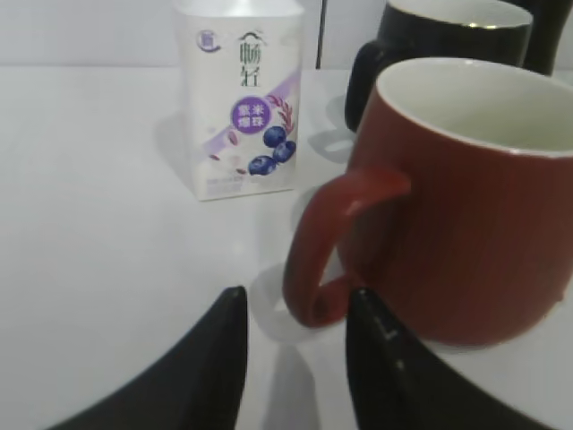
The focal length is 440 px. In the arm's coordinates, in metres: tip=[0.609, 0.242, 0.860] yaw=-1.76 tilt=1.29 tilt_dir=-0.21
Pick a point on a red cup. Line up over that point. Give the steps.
Red cup: pixel (466, 198)
Spot straight below the gripper: (285, 405)
Gap right in the picture ~ 0.046 m
Gap up in the picture ~ 0.026 m
Picture right, in the arm's axes = (cos(yaw), sin(yaw)) = (cos(-1.76), sin(-1.76)) = (-0.188, -0.982)
Picture up, in the arm's axes = (-sin(yaw), cos(yaw)) = (0.982, -0.188)
Move = gap right * picture right + gap up * picture up = 0.046 * (-0.188, -0.982) + 0.026 * (0.982, -0.188) = (0.017, -0.050) m
New position = tip + move = (0.609, 0.242) + (0.017, -0.050) = (0.626, 0.192) m
Length of the move = sqrt(0.017**2 + (-0.050)**2) = 0.053 m
Lined up before moving (within 0.02 m)? 0.053 >= 0.02, so no
